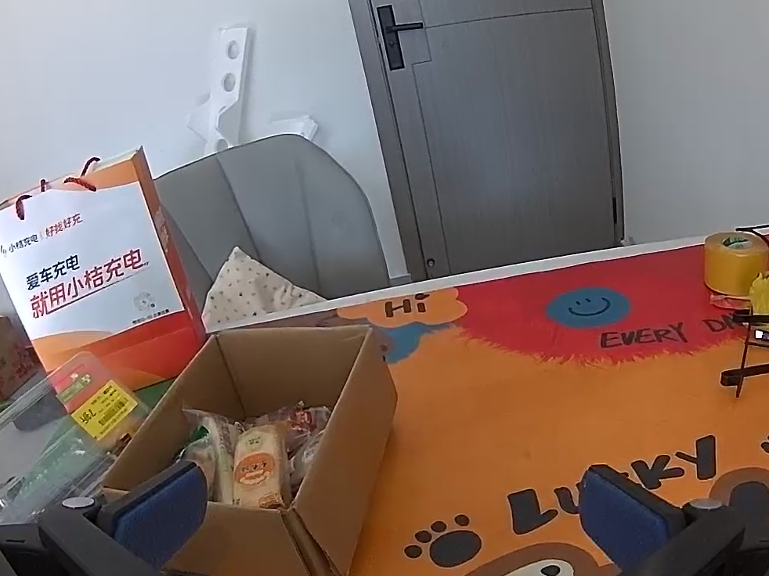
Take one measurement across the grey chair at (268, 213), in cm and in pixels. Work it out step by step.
True size ≈ 30.0 cm
Opposite edges: (247, 143), (288, 280)
Size in the image = √((288 − 247)² + (280 − 143)²) = 143 px
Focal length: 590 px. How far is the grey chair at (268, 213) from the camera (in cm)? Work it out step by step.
Depth = focal length × true size / size in the image = 590 × 30.0 / 143 = 123.8 cm
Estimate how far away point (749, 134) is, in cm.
106.8
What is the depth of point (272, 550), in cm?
34.3
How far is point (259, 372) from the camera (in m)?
0.527
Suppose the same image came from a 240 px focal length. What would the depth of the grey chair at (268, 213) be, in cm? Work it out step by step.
Depth = focal length × true size / size in the image = 240 × 30.0 / 143 = 50.3 cm
